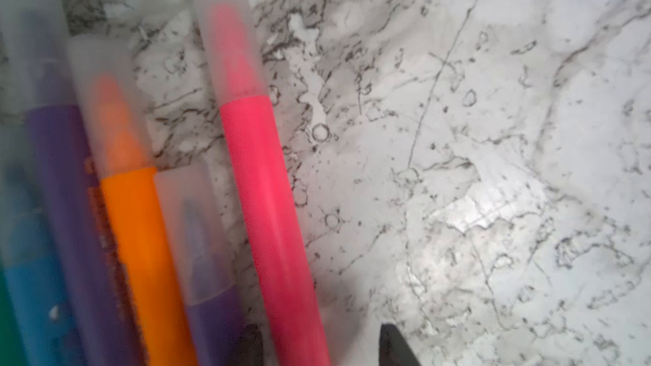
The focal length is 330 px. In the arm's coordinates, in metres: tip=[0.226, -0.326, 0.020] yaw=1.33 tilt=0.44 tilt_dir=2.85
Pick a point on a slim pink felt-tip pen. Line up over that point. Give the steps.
Slim pink felt-tip pen: pixel (272, 235)
Where the gripper would land: (317, 338)
Offset right in the picture ≈ -0.012 m
Offset up in the picture ≈ 0.028 m
Picture right, in the arm's axes = (cos(yaw), sin(yaw)) = (cos(1.33), sin(1.33)) = (0.238, 0.971)
Picture up, in the arm's axes = (-sin(yaw), cos(yaw)) = (-0.971, 0.238)
Move = offset right × picture right + offset up × picture up = -0.012 × (0.238, 0.971) + 0.028 × (-0.971, 0.238) = (-0.030, -0.005) m
Goal = tip + move = (0.226, -0.326) + (-0.030, -0.005) = (0.196, -0.331) m
Length of the move = √((-0.030)² + (-0.005)²) = 0.030 m
Lined up before the move (within 0.02 m)? 0.030 ≥ 0.02, so no
